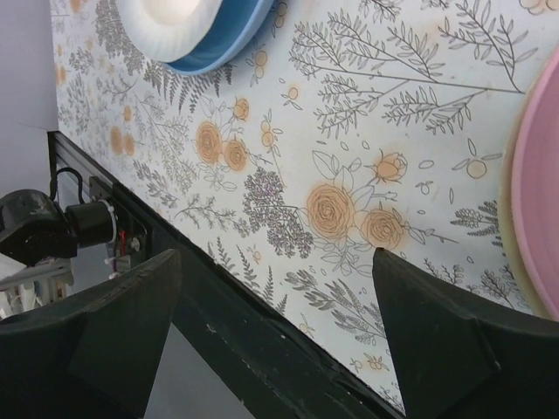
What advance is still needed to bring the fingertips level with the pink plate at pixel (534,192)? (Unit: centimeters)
1.2 cm
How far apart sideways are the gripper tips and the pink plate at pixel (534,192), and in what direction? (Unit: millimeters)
103 mm to the right
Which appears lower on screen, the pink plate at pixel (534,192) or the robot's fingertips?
the robot's fingertips
